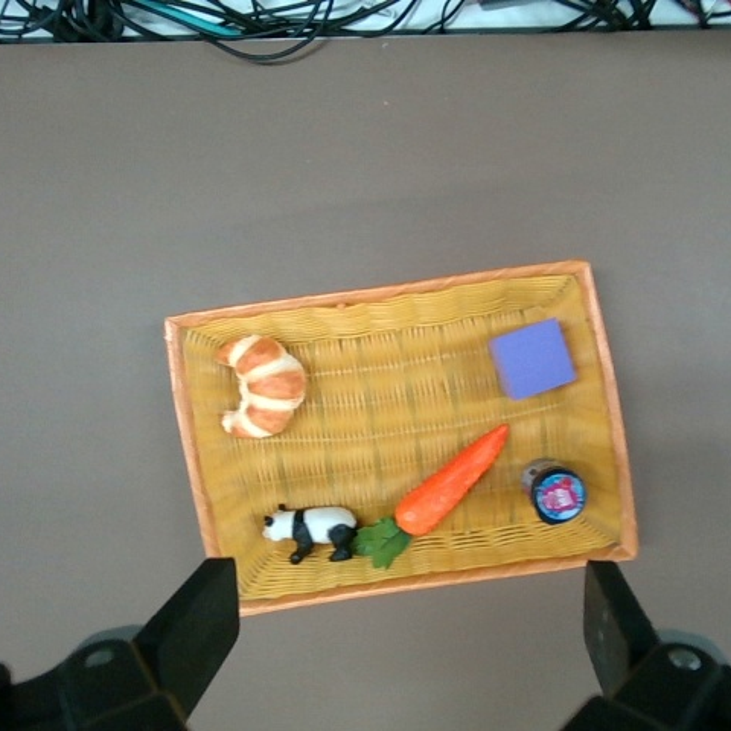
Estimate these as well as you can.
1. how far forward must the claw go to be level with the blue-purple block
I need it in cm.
38.3 centimeters
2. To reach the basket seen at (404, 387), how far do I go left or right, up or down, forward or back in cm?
3.5 centimeters left, 0.8 centimeters up, 44.0 centimeters forward
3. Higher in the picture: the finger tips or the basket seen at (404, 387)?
the basket seen at (404, 387)
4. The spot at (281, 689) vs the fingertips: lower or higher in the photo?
lower
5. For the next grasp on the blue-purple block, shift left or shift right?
right
